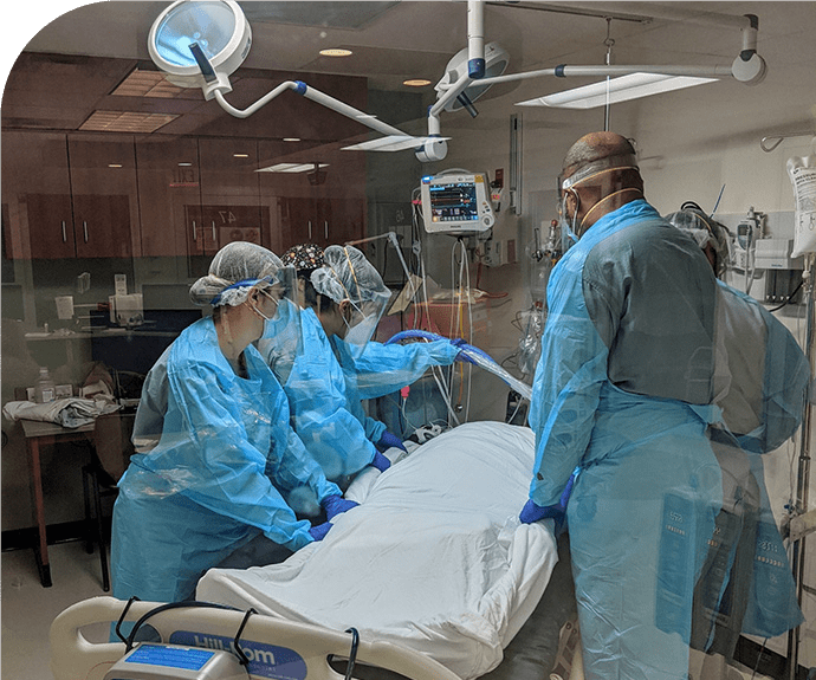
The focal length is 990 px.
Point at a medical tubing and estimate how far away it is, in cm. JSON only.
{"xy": [473, 355], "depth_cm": 309.3}
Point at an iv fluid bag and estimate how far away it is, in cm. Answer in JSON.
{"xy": [803, 204], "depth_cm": 281.8}
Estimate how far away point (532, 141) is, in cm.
292.7
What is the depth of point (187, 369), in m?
2.890
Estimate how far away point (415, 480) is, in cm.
304.8
